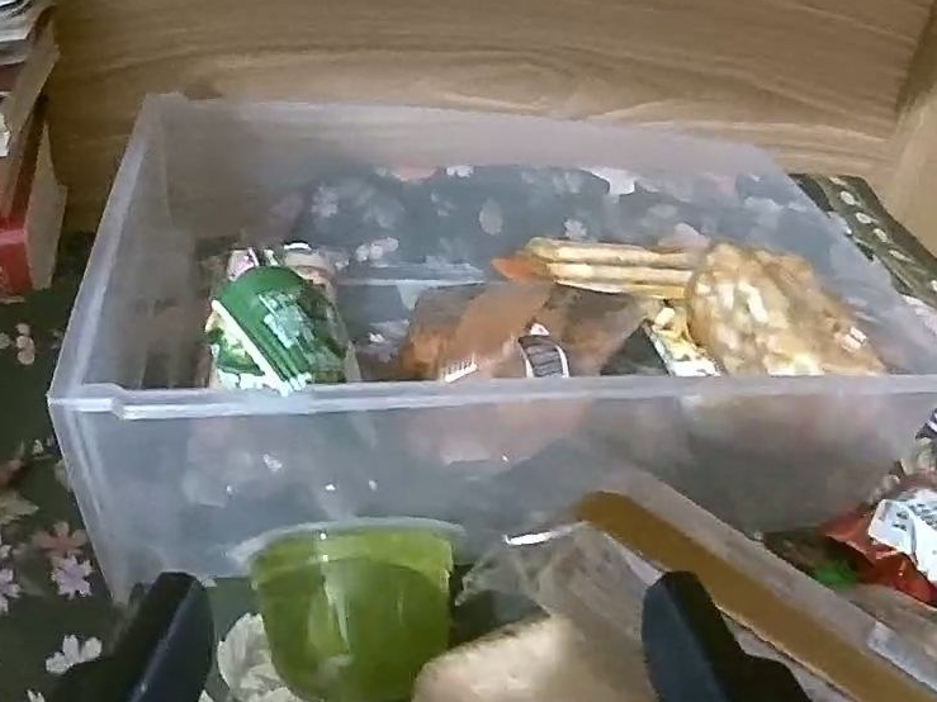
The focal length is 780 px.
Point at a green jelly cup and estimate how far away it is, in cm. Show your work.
Pixel: (355, 598)
Edges: (260, 615), (449, 615)
Size in the image = 449 - 260 = 189 px
Physical size ≈ 4.3 cm
Depth = focal length · physical size / size in the image = 780 · 4.3 / 189 = 17.7 cm
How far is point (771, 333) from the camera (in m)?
0.22
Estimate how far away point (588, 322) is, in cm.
23.3
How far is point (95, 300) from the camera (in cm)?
17.1
